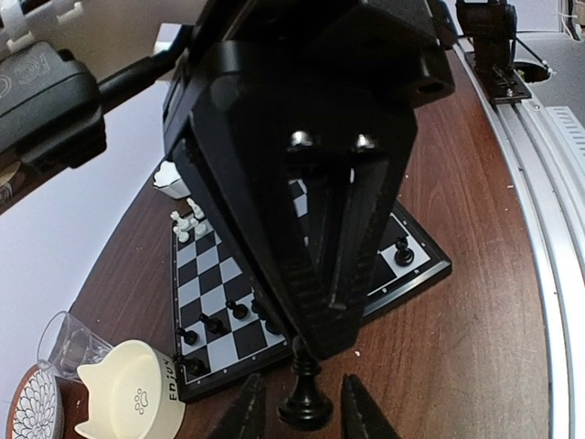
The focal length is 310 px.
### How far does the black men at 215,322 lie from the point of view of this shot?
0.286 meters

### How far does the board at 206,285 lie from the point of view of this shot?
0.334 meters

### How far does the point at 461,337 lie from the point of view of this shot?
0.209 meters

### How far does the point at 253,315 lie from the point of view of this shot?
0.281 meters

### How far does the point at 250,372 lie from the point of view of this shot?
0.245 meters

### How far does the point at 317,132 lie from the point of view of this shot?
0.072 meters

